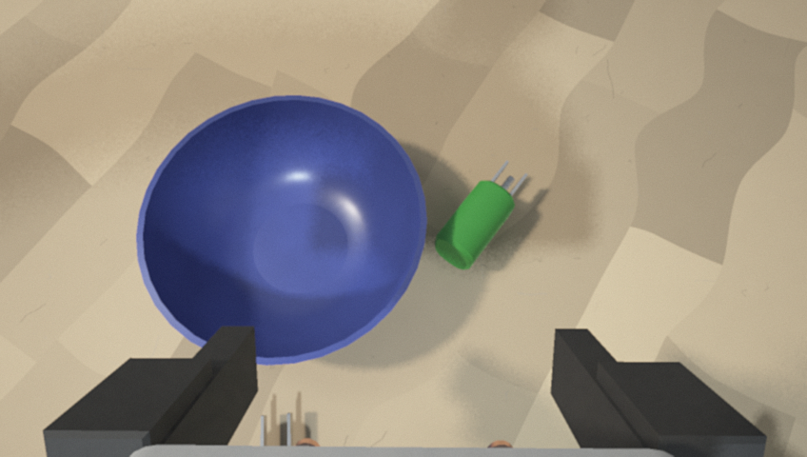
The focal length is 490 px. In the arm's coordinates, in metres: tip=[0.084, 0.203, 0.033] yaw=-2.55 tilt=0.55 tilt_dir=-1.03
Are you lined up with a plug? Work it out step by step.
Plug: at (476, 221)
Going straight down, the gripper lands at: (398, 377)
Offset right in the picture: about 0.039 m
Offset up in the picture: about 0.076 m
Picture right, in the arm's axes = (cos(yaw), sin(yaw)) = (cos(-2.55), sin(-2.55)) = (-0.830, -0.558)
Picture up, in the arm's axes = (-sin(yaw), cos(yaw)) = (0.558, -0.830)
Move = offset right * picture right + offset up * picture up = 0.039 * (-0.830, -0.558) + 0.076 * (0.558, -0.830) = (0.010, -0.085) m
Goal = tip + move = (0.084, 0.203) + (0.010, -0.085) = (0.094, 0.118) m
Distance to move = sqrt(0.010^2 + (-0.085)^2) = 0.086 m
Lined up (within 0.02 m)? 0.086 >= 0.02, so no
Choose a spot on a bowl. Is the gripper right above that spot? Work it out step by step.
Bowl: at (282, 227)
Going straight down, the gripper lands at: (398, 377)
Offset right in the picture: about -0.067 m
Offset up in the picture: about 0.083 m
Picture right, in the arm's axes = (cos(yaw), sin(yaw)) = (cos(-2.55), sin(-2.55)) = (-0.830, -0.558)
Picture up, in the arm's axes = (-sin(yaw), cos(yaw)) = (0.558, -0.830)
Move = offset right * picture right + offset up * picture up = -0.067 * (-0.830, -0.558) + 0.083 * (0.558, -0.830) = (0.102, -0.032) m
Goal = tip + move = (0.084, 0.203) + (0.102, -0.032) = (0.186, 0.171) m
Distance to move = sqrt(0.102^2 + (-0.032)^2) = 0.107 m
Lined up (within 0.02 m)? 0.107 >= 0.02, so no
